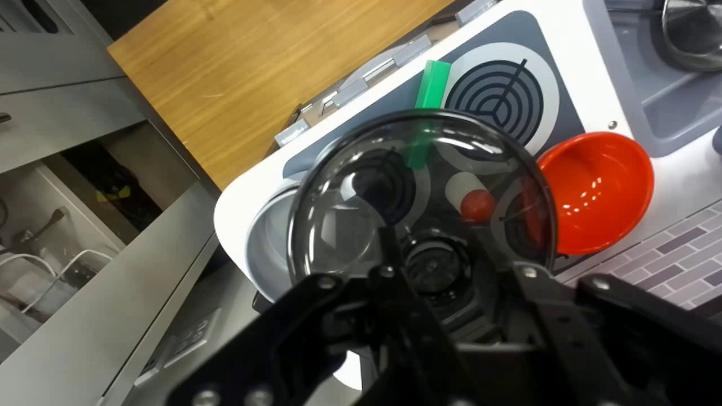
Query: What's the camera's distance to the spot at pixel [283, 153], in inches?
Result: 14.7
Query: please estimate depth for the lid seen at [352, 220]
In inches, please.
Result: 7.3
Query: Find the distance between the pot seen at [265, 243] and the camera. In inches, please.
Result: 15.4
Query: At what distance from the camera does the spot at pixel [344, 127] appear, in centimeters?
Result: 36.9
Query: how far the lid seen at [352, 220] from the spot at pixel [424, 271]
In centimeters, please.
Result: 3.9
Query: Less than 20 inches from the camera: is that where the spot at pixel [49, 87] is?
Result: No
